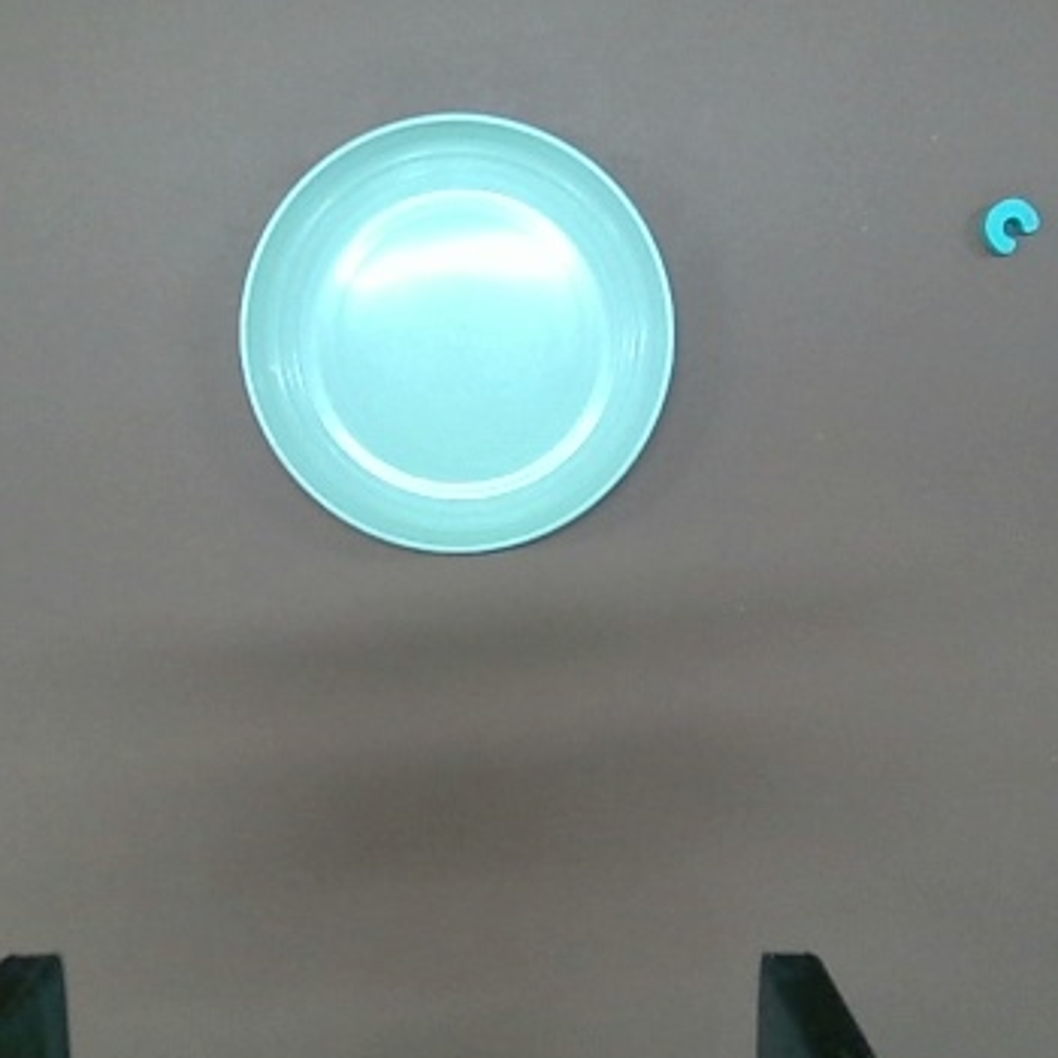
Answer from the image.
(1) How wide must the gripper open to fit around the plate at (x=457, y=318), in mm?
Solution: 196
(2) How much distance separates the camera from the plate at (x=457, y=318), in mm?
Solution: 550
